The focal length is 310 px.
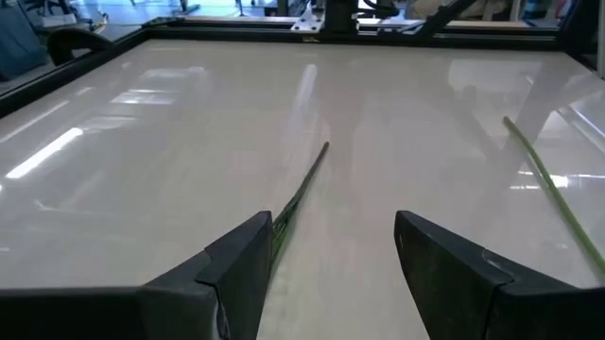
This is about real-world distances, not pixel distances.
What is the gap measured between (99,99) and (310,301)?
37.3cm

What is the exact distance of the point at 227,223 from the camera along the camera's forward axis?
0.225 m

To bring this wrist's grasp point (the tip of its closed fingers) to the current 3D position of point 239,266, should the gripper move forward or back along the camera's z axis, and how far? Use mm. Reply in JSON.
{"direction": "back", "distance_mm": 39}

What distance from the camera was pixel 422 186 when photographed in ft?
0.822

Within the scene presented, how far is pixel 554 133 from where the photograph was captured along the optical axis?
307 mm

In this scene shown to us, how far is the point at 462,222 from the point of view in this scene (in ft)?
0.725

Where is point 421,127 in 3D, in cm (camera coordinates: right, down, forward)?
(12.1, -4.8, 31.9)

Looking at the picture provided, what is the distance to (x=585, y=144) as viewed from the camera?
0.290 metres

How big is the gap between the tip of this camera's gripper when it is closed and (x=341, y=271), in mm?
95

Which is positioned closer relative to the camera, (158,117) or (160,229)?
(160,229)

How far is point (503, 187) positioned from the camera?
0.813 ft

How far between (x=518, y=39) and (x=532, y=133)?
27.4 cm

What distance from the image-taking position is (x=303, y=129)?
0.320 m

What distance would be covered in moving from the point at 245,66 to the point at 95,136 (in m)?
0.225

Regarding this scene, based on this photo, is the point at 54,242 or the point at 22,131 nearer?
the point at 54,242

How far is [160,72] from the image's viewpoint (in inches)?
17.60

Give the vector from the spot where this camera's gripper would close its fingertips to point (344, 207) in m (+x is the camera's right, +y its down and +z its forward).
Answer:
(0.020, 0.007, 0.125)

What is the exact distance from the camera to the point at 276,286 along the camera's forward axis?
7.31 inches

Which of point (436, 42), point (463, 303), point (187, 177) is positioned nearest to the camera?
point (463, 303)

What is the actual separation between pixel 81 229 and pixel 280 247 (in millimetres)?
148

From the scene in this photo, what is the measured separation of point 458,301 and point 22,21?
3786 millimetres

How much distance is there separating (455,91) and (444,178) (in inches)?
7.01

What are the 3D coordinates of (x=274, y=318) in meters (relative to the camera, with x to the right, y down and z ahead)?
(-0.017, 0.082, 0.171)

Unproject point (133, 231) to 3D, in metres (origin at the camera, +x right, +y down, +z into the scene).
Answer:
(-0.124, 0.043, 0.219)

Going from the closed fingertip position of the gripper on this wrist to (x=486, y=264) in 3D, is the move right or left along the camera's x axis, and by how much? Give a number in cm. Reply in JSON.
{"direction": "right", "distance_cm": 2.9}

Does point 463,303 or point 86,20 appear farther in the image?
point 86,20

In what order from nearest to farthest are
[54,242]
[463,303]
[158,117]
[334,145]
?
[463,303], [54,242], [334,145], [158,117]
